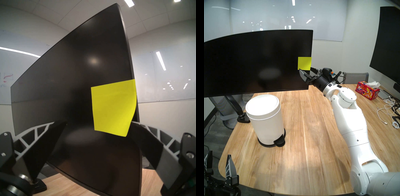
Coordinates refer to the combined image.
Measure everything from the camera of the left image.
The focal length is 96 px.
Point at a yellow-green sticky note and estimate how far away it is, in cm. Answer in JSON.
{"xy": [112, 108], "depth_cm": 14.1}
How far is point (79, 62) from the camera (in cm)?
18.3
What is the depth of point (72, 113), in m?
0.197
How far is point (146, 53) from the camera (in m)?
2.314
